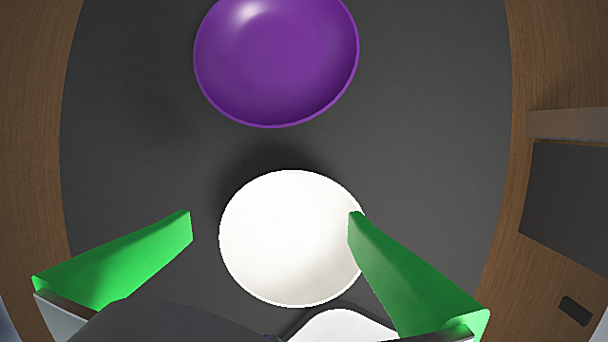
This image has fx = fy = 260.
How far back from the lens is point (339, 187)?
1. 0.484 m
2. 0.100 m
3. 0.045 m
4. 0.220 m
4
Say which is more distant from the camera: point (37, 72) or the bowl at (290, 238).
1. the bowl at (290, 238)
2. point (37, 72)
2
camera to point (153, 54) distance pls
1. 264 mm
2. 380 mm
1
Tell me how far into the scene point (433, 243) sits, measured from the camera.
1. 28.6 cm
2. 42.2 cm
1
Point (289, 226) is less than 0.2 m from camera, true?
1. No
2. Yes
1
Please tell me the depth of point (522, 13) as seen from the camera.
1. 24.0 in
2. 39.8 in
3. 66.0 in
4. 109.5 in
2
